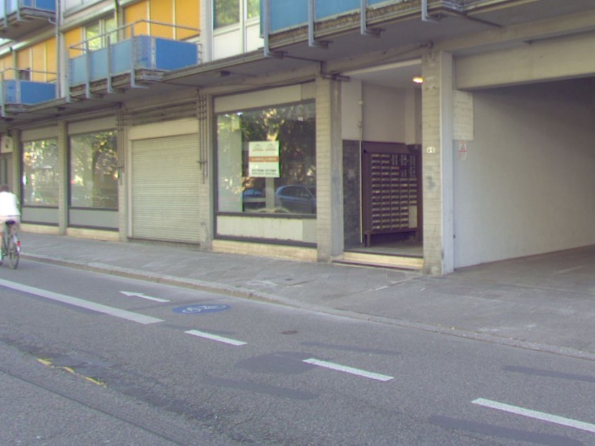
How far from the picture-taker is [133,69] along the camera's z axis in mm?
14525

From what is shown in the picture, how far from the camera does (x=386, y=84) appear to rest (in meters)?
12.8

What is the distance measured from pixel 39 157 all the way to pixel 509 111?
60.7 feet

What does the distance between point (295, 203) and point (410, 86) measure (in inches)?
365

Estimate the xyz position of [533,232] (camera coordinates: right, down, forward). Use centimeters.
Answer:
(432, 18, 1190)

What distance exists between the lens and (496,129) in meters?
11.1

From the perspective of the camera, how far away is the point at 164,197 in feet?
55.2

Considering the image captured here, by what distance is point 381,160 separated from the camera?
12.6 metres

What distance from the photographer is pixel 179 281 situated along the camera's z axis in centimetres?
1146

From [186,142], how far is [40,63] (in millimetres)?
9294

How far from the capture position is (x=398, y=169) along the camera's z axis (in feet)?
42.3

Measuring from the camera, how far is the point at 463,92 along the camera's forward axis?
10.5m

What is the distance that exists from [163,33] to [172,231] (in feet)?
15.2

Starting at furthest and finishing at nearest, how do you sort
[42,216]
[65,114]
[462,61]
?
[42,216] → [65,114] → [462,61]

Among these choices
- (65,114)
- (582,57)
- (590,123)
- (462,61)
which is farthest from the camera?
(65,114)

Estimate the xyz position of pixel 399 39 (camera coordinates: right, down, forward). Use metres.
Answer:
(1.54, -2.69, 9.90)

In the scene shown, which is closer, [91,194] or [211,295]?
[211,295]

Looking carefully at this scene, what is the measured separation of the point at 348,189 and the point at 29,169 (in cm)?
1608

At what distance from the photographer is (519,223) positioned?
11.6m

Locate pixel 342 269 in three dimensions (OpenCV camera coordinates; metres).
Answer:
(0.77, 0.76, 11.44)

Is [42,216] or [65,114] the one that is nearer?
[65,114]

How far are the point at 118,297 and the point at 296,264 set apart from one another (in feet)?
10.8
